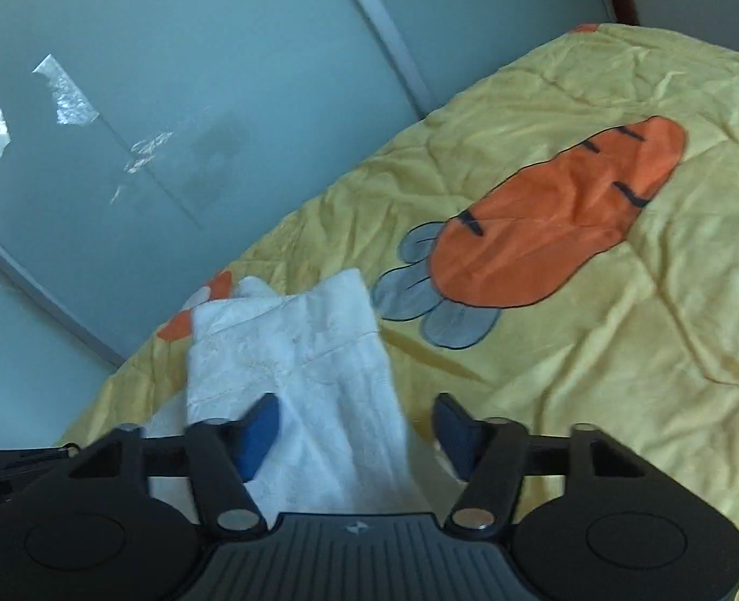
Q1. Please compute the straight-line distance between the point at (x=227, y=143) and the quilt at (x=629, y=325). I need it in cm. Reply in plain English.
A1. My estimate is 65.2 centimetres.

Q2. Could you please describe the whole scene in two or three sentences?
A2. A yellow, wrinkled quilt printed with a large orange carrot fills much of the view, and a white piece of fabric lies on it. Behind it is a pale bluish-grey panelled surface with some shiny pieces of tape stuck to it. The dark jaws of a gripper, with blue pads, are visible along the bottom edge.

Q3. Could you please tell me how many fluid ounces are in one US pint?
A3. There are 16 US fluid ounces in one US pint.

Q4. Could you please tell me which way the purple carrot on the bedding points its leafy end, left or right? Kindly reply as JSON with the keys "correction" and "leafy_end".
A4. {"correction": "The large carrot on the bedding is orange, not purple.", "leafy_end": "left"}

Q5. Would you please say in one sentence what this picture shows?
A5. The picture shows a white cloth lying on a yellow quilt with a carrot design, seen from above a dark gripper, with a pale bluish panelled surface behind.

